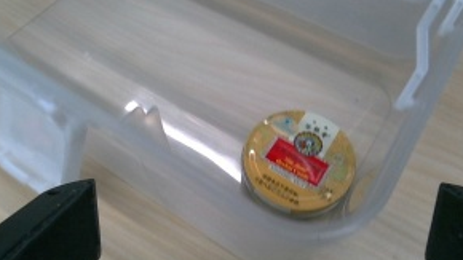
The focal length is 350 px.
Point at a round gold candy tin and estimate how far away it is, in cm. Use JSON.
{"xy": [297, 152], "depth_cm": 21.6}
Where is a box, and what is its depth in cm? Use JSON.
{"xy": [134, 66], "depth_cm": 28.6}
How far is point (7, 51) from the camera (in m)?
0.29
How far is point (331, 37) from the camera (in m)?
0.30
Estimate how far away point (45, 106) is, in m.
0.15
